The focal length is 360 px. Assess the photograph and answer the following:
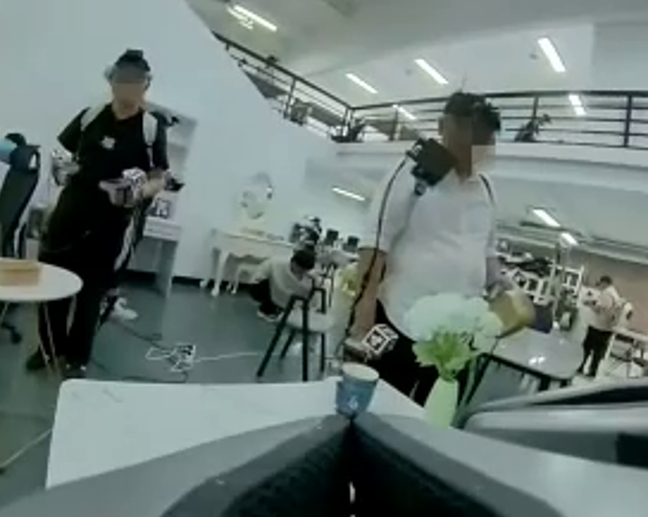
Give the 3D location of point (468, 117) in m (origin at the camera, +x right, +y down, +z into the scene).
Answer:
(0.463, -0.455, 1.052)

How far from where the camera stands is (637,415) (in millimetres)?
81

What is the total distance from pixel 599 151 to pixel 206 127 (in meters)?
4.58

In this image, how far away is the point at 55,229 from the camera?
4.835 ft

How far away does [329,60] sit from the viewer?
242.34 inches

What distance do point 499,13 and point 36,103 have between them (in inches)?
225.59

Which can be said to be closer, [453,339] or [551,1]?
[453,339]

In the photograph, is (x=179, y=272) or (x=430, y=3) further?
(x=430, y=3)

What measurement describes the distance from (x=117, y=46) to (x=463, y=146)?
3.58 metres

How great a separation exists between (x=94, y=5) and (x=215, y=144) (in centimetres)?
195.9

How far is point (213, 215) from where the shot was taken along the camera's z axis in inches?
163.59

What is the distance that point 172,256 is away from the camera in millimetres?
3652

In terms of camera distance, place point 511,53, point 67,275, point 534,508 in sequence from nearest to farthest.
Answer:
point 534,508 < point 67,275 < point 511,53

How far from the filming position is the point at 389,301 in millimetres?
1132

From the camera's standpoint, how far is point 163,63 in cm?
334.6

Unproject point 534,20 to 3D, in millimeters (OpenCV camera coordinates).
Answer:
(2864, -3278, 3857)

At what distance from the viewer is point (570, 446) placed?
0.293 feet

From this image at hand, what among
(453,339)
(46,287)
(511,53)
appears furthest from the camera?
(511,53)

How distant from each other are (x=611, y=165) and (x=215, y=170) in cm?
462.0

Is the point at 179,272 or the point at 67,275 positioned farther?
the point at 179,272

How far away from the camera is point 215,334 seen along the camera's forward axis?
293.6 cm

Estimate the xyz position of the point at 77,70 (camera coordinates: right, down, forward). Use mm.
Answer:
(-2324, -1725, 2752)

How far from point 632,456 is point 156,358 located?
2.54 m
